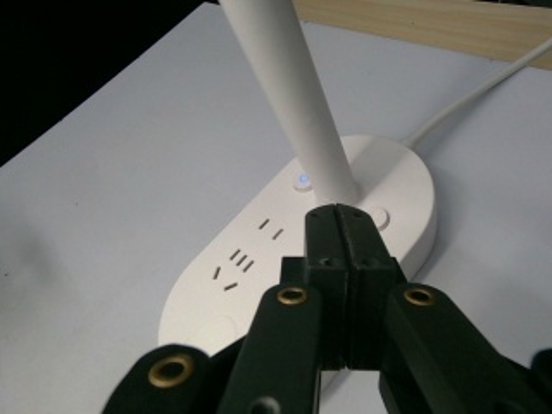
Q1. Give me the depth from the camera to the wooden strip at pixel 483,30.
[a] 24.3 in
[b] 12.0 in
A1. b

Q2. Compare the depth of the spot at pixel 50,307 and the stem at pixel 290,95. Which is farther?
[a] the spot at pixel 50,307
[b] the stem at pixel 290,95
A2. a

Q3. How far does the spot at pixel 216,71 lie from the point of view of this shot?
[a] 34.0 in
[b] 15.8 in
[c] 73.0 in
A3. b

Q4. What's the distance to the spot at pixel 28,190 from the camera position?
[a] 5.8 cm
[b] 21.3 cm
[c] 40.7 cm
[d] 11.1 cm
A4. c

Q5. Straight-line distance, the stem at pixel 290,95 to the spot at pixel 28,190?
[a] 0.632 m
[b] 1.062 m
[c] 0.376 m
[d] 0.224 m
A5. c

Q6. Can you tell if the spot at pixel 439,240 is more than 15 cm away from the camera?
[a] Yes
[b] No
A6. a

